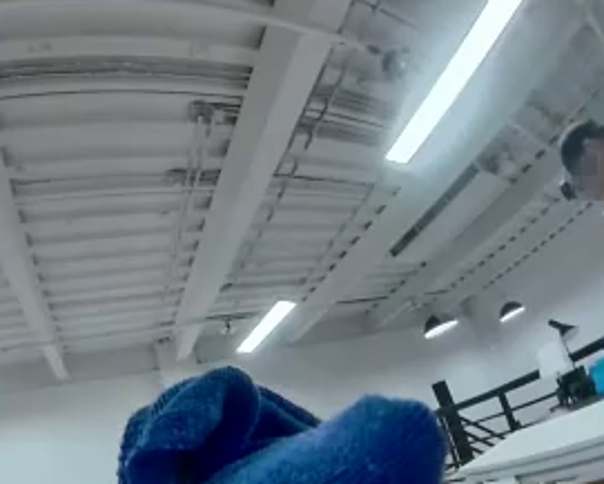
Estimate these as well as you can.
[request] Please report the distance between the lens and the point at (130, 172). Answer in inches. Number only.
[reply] 78.2
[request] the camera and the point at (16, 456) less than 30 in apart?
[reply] Nope
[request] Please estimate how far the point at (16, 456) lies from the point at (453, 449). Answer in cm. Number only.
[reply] 465.5
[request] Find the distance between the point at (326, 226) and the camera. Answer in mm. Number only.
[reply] 3363
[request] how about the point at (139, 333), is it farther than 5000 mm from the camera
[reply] Nope
